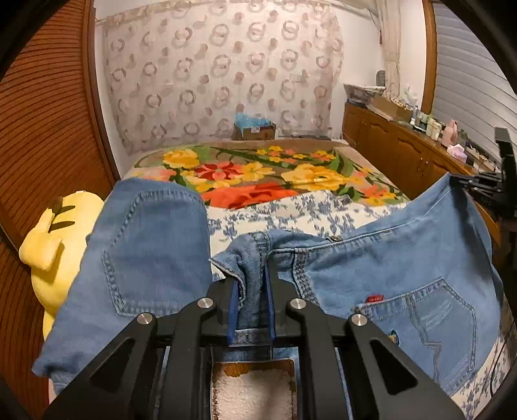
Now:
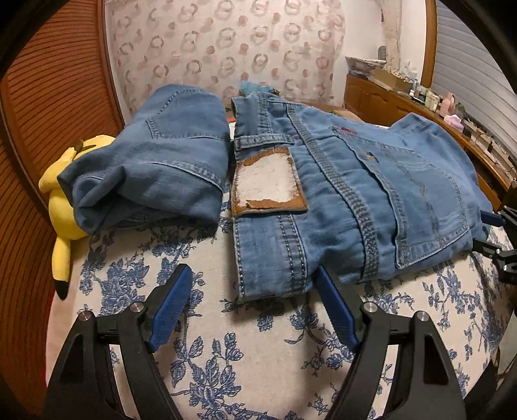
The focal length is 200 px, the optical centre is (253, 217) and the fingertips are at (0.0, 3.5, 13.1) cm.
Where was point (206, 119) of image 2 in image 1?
[177, 271]
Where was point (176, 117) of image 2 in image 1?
[139, 257]
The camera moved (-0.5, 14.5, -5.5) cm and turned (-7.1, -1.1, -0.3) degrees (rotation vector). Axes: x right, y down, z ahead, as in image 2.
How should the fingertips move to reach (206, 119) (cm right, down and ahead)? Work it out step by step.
Same point in image 1: (177, 271)
Lens distortion: too large to triangulate
Estimated depth ~ 23.3 cm
Right of the camera ~ -6.1 cm
Down from the camera ~ -12.7 cm
Offset = (right, down, depth) - fingertips = (-6.1, -12.7, 23.3) - (0.0, 3.5, 13.1) = (-6.1, -16.2, 10.2) cm
Between the fingers? no
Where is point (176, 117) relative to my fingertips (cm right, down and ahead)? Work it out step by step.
Same point in image 1: (139, 257)
Lens distortion: too large to triangulate
Estimated depth ~ 23.2 cm
Right of the camera ~ -10.5 cm
Down from the camera ~ -13.6 cm
Offset = (right, down, depth) - fingertips = (-10.5, -13.6, 23.2) - (0.0, 3.5, 13.1) = (-10.5, -17.1, 10.1) cm
Between the fingers? no
